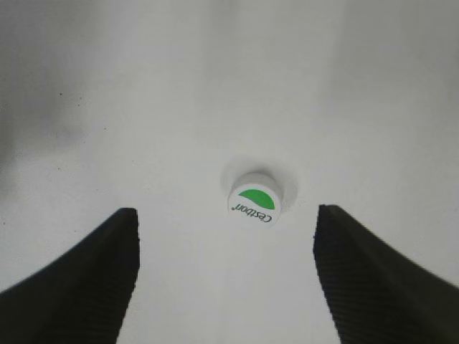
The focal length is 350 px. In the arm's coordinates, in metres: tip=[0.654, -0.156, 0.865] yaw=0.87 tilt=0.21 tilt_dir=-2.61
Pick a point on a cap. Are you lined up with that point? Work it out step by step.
Cap: pixel (253, 201)
Where the gripper would land: (251, 160)
Error right in the image ≈ 0.002 m
Error up in the image ≈ -0.021 m
Image right, in the arm's axes = (cos(yaw), sin(yaw)) = (cos(0.87), sin(0.87)) = (0.645, 0.764)
Image up, in the arm's axes = (-sin(yaw), cos(yaw)) = (-0.764, 0.645)
Move = error right · image right + error up · image up = 0.002 · (0.645, 0.764) + (-0.021) · (-0.764, 0.645) = (0.017, -0.012) m
Target = tip + move = (0.654, -0.156) + (0.017, -0.012) = (0.671, -0.168) m
Length of the move = √(0.017² + (-0.012)²) = 0.021 m
Lined up (within 0.02 m)? 0.021 ≥ 0.02, so no
